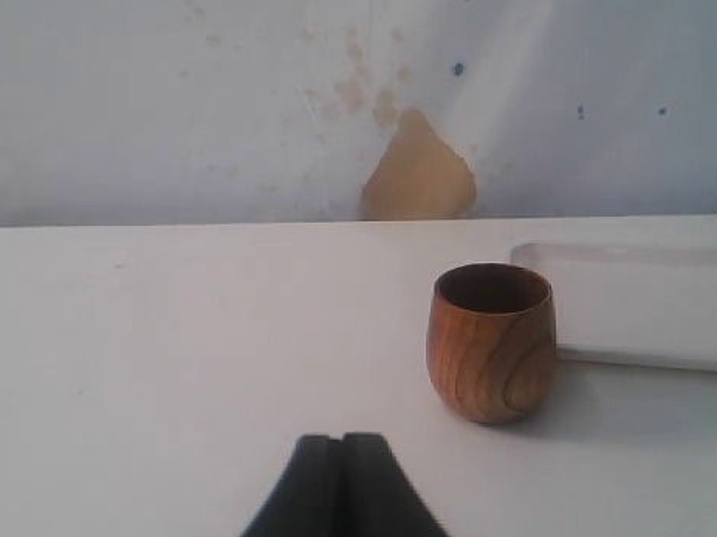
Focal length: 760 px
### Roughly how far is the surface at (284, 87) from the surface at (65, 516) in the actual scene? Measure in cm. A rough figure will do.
40

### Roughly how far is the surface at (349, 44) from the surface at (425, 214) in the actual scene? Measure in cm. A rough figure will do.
18

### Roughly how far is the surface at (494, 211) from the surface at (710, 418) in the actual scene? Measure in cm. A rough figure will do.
32

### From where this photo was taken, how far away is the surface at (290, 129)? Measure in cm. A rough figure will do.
68

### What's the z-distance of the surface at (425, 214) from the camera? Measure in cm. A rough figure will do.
73

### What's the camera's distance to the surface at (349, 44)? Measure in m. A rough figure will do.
0.64

